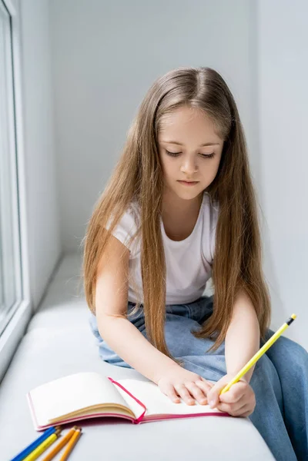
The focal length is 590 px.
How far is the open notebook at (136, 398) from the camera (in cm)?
90.3
